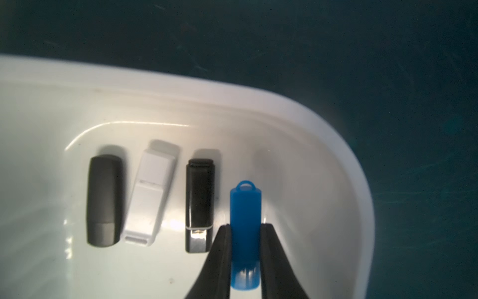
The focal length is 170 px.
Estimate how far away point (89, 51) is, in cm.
9.8
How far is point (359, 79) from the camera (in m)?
0.120
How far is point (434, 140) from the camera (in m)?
0.134
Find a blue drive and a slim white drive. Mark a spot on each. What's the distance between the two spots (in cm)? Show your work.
Blue drive: at (246, 195), depth ~ 8.6 cm
Slim white drive: at (156, 164), depth ~ 10.3 cm
Offset in the image plane ~ 5.6 cm
Depth offset = 10.3 - 8.6 = 1.7 cm
Distance = sqrt(offset in the image plane**2 + depth offset**2) = sqrt(5.6**2 + 1.7**2) = 5.9 cm
